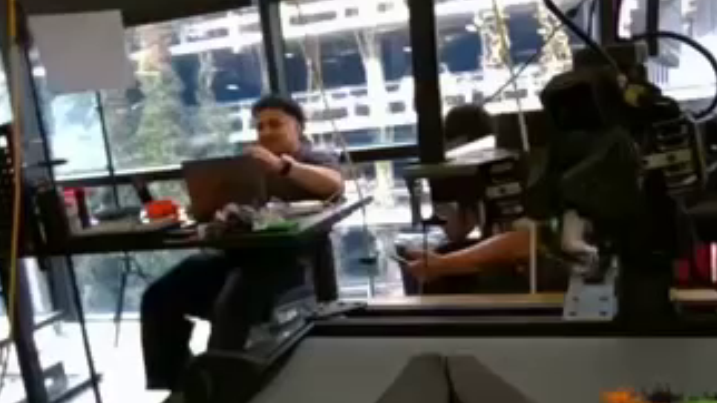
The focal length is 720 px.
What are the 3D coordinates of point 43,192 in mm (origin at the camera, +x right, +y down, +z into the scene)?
(-1026, -26, 2351)

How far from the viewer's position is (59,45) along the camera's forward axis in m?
2.938

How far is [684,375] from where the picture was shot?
24.10 inches

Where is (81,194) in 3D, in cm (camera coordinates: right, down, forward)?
(-98.5, -2.0, 256.9)

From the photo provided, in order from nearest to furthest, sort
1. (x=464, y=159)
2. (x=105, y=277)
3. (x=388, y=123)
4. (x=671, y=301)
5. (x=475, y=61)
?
(x=671, y=301), (x=464, y=159), (x=475, y=61), (x=388, y=123), (x=105, y=277)

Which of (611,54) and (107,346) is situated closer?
(611,54)

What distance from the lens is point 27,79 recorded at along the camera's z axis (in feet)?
8.533

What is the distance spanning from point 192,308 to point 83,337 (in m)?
0.739

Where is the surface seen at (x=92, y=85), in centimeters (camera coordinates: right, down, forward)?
(-108.9, -46.8, 299.5)

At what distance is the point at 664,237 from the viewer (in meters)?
0.695

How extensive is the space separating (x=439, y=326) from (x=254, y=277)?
1675mm

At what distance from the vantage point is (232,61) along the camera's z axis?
131.92 inches

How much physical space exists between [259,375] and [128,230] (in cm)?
173.9

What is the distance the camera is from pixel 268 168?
2541mm

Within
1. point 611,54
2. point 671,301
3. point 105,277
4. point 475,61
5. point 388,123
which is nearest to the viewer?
point 611,54

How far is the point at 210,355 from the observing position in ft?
2.314

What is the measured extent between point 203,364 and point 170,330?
209.2 centimetres

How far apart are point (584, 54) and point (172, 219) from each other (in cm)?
198.1

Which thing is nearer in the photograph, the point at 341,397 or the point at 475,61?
the point at 341,397

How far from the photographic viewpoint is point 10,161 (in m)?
2.283

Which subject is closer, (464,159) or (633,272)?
(633,272)

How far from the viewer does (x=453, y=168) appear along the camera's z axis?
1191mm

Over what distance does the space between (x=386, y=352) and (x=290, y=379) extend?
0.350ft
